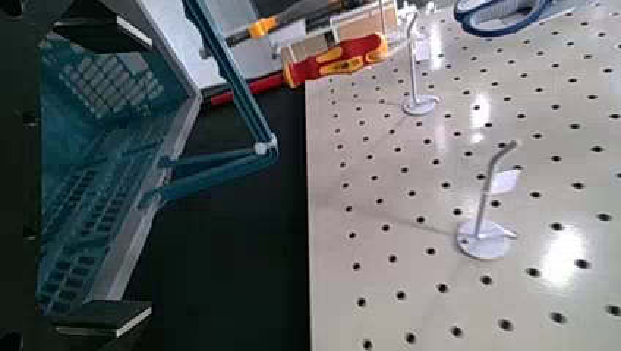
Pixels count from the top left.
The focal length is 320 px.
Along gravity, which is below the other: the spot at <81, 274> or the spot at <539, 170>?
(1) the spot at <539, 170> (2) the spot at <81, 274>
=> 1
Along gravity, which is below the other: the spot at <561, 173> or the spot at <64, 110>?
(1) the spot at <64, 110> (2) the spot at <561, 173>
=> 2
